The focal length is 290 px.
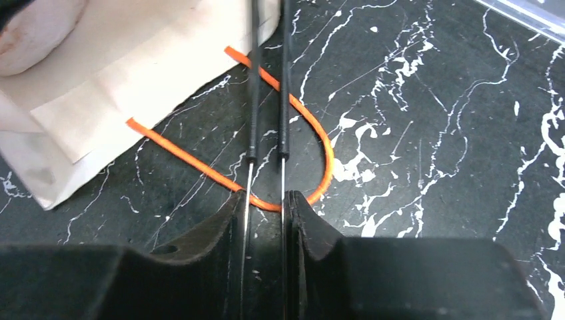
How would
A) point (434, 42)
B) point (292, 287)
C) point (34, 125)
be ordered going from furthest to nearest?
point (434, 42) > point (34, 125) > point (292, 287)

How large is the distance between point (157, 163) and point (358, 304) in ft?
0.497

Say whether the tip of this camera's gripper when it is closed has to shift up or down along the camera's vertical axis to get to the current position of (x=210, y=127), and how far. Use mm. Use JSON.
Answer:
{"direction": "up", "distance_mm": 38}

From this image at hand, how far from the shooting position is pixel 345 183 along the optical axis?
16.1cm

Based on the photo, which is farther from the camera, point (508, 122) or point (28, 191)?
point (508, 122)

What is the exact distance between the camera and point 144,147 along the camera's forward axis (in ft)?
0.539

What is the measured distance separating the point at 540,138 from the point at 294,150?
5.88 inches

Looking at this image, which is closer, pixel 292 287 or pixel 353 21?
pixel 292 287

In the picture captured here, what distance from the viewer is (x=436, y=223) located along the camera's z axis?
6.10 inches

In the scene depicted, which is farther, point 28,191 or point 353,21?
point 353,21

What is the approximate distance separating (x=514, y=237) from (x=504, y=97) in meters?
0.087

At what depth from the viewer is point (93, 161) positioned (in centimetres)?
15.9

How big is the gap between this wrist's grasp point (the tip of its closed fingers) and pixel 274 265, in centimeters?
3.5

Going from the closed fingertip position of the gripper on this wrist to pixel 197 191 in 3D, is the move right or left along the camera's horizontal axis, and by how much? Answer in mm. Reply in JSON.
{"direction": "left", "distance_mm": 38}

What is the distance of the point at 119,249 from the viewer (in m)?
0.035

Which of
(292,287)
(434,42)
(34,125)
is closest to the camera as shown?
(292,287)

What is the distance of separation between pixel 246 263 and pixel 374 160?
90 millimetres

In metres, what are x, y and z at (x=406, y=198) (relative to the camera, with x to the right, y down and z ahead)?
(0.068, 0.019, 0.159)

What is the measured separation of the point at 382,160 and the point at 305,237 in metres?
0.099

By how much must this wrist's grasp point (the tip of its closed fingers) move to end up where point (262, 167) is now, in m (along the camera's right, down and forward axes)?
(-0.003, -0.015, 0.013)

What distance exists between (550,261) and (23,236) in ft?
0.902

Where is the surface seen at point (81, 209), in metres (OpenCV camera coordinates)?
(-0.107, 0.025, 0.153)

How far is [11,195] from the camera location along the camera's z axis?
154 millimetres

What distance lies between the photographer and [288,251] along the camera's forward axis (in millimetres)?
148

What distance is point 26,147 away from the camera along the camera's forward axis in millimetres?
158

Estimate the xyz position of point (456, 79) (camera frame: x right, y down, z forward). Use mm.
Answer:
(112, -54, 184)

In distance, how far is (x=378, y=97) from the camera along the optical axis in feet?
0.584
